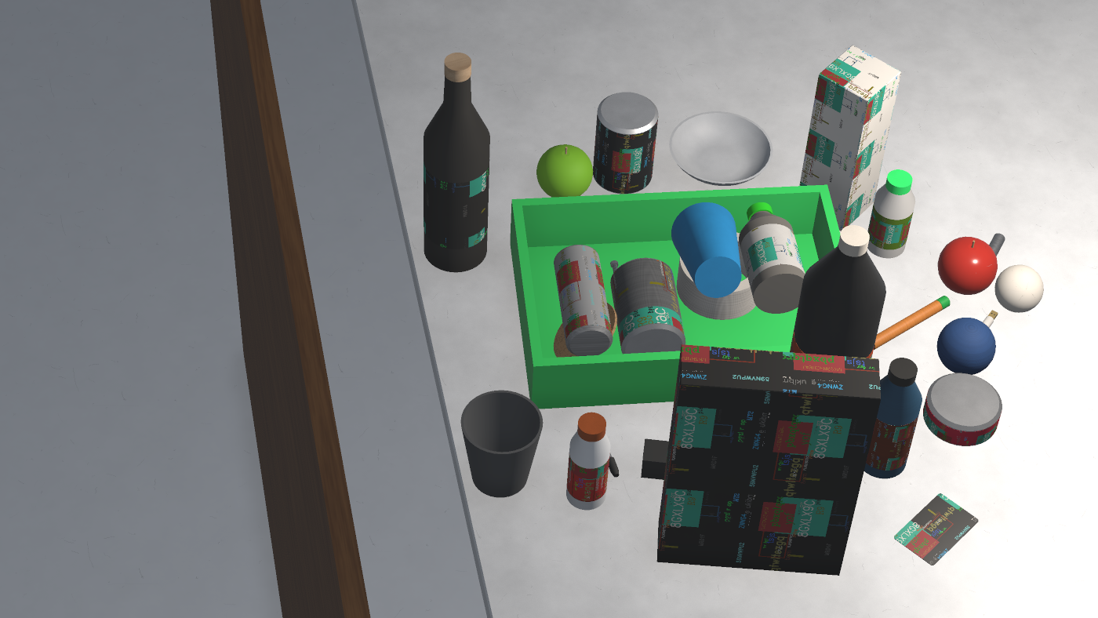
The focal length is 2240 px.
The camera is separated from the point at (783,321) by 263 cm.
The distance from the camera to the cube at (654,459) is 245 cm.
The camera sees the box at (765,458) at a depth of 225 cm.
